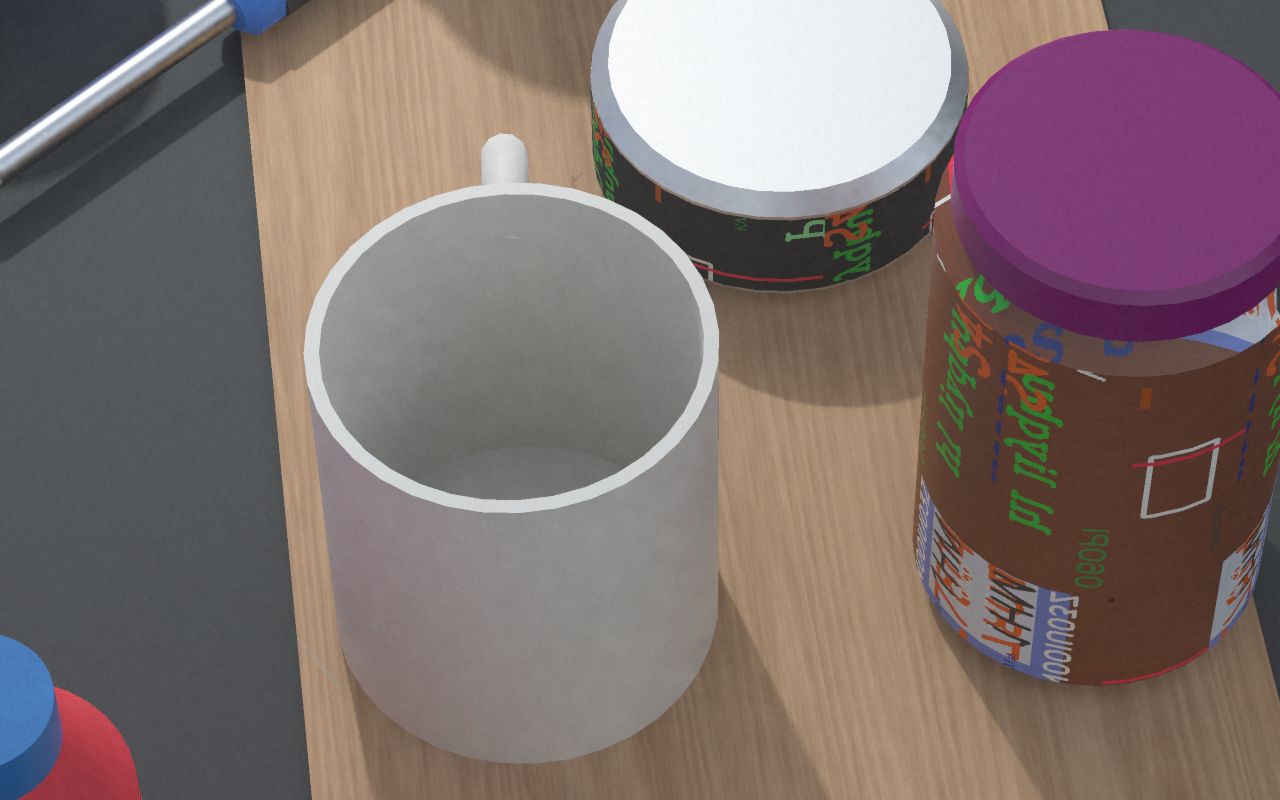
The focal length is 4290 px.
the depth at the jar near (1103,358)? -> The camera is 80.9 centimeters from the jar near (1103,358).
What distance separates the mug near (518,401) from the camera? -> Close to 92.3 centimeters.
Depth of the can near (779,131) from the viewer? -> The can near (779,131) sits about 94.9 centimeters away.
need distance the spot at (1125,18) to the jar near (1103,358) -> Looks like 22.6 centimeters.
